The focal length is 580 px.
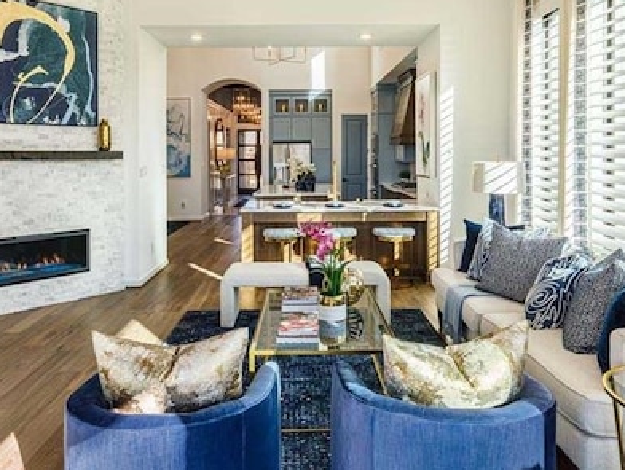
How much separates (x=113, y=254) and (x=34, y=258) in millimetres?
840

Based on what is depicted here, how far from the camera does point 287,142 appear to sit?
1256 cm

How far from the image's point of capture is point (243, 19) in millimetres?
6285

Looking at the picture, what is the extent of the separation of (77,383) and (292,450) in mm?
1623

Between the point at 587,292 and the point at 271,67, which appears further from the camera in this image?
the point at 271,67

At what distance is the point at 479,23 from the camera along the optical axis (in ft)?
21.4

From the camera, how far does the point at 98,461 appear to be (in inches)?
59.9

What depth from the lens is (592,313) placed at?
9.57ft

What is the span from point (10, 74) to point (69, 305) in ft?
7.53

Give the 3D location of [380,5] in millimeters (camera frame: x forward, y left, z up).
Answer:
(6398, -727, 2504)

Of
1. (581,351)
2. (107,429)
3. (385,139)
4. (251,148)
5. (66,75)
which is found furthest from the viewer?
(251,148)

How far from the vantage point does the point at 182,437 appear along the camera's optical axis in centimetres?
153

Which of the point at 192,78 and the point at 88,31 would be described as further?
the point at 192,78

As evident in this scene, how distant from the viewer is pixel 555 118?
5.55m

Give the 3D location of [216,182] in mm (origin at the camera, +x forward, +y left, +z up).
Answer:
(15805, 2656, 1439)

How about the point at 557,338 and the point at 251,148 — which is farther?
the point at 251,148

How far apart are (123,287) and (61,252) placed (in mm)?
813

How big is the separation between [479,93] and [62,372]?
512 cm

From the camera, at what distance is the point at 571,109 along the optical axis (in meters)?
4.87

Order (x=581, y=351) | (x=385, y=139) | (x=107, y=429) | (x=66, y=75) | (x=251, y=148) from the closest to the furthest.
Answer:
1. (x=107, y=429)
2. (x=581, y=351)
3. (x=66, y=75)
4. (x=385, y=139)
5. (x=251, y=148)

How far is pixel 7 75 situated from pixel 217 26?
7.34 ft

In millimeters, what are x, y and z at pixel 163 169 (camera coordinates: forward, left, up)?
(7413, 1930, 843)

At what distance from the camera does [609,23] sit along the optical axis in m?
4.42
